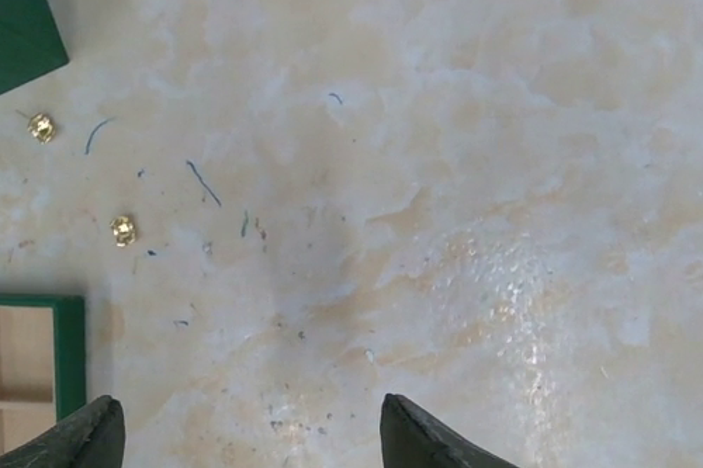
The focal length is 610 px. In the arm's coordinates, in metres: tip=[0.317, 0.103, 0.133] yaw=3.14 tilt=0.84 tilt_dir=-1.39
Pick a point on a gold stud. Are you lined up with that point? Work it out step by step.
Gold stud: pixel (41, 128)
Spot straight below the gripper: (308, 357)
Gap right in the picture ~ -0.120 m
Gap up in the picture ~ 0.102 m
Picture right, in the arm's axes = (cos(yaw), sin(yaw)) = (cos(3.14), sin(3.14)) = (-1.000, 0.002)
Picture up, in the arm's axes = (-sin(yaw), cos(yaw)) = (-0.002, -1.000)
Move = gap right * picture right + gap up * picture up = -0.120 * (-1.000, 0.002) + 0.102 * (-0.002, -1.000) = (0.120, -0.102) m
New position = tip + move = (0.317, 0.103) + (0.120, -0.102) = (0.437, 0.001) m
Length of the move = sqrt(0.120**2 + (-0.102)**2) = 0.157 m
Lined up (within 0.02 m)? 0.157 >= 0.02, so no
